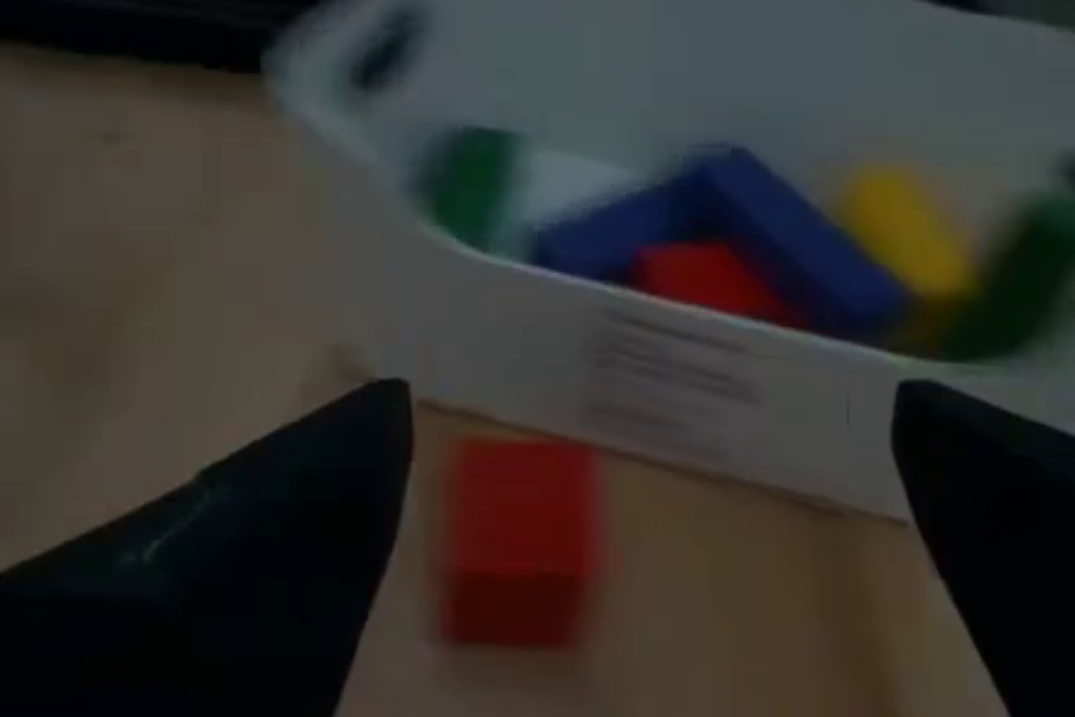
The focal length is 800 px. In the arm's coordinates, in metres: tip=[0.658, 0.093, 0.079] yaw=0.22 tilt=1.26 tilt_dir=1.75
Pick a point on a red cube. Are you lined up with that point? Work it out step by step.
Red cube: at (514, 536)
Where the gripper would land if lowered straight down: (593, 677)
Gap right in the image ≈ -0.018 m
Gap up in the image ≈ 0.012 m
Image right, in the arm's axes = (cos(yaw), sin(yaw)) = (cos(0.22), sin(0.22)) = (0.976, 0.218)
Image up, in the arm's axes = (-sin(yaw), cos(yaw)) = (-0.218, 0.976)
Move = gap right × image right + gap up × image up = -0.018 × (0.976, 0.218) + 0.012 × (-0.218, 0.976) = (-0.020, 0.008) m
New position = tip + move = (0.658, 0.093) + (-0.020, 0.008) = (0.638, 0.101) m
Length of the move = √((-0.020)² + 0.008²) = 0.022 m
Lined up (within 0.02 m)? 0.022 ≥ 0.02, so no
